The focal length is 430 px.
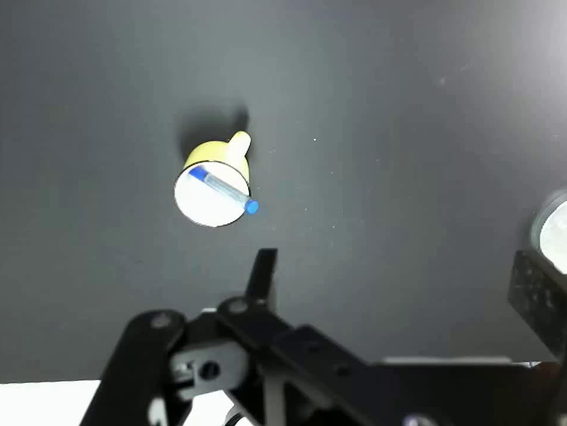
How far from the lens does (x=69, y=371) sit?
81.4cm

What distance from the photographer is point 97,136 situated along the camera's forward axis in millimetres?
599

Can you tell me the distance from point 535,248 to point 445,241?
0.555ft

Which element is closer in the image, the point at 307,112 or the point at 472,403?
the point at 472,403

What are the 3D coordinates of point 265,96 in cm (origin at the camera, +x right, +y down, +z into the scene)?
(-2.3, -15.6, 58.2)

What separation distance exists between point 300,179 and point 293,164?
28 mm

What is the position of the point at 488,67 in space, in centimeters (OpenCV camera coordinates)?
(28.2, -19.9, 57.6)

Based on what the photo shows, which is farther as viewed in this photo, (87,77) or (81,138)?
(81,138)

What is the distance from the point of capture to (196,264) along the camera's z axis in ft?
2.337

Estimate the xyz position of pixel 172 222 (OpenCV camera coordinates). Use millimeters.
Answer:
(-167, 14, 671)

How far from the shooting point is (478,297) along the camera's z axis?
0.788m

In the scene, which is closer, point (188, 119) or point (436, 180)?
point (188, 119)

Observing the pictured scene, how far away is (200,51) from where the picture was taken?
55.1 centimetres

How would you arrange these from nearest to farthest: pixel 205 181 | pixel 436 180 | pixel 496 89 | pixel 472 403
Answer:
pixel 472 403, pixel 205 181, pixel 496 89, pixel 436 180

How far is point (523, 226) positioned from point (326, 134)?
15.23 inches

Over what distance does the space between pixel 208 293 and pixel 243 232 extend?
13.4cm

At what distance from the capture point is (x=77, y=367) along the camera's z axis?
811mm

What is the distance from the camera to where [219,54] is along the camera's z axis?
553mm

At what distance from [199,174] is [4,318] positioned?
460 mm

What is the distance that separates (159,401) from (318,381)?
1.28 inches

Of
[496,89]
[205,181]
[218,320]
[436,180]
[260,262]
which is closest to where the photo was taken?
[218,320]

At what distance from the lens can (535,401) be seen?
81mm

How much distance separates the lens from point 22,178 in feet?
2.048
